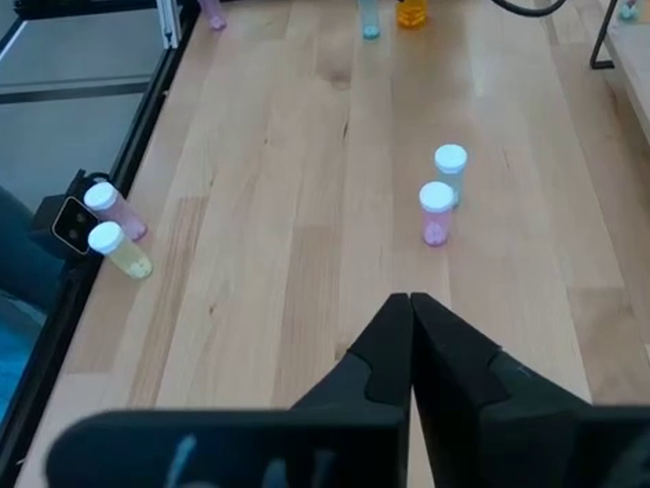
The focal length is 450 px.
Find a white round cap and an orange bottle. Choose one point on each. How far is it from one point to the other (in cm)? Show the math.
White round cap: at (108, 235), depth ≈ 36.7 cm
Orange bottle: at (408, 14), depth ≈ 56.7 cm
Gap in the image plane ≈ 38.8 cm
Depth gap = 56.7 - 36.7 = 20.0 cm
Straight-line distance = √(gap in the image plane² + depth gap²) = √(38.8² + 20.0²) = 43.7 cm
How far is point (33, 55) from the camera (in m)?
2.265
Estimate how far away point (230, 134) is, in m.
0.507
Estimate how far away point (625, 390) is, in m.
0.314
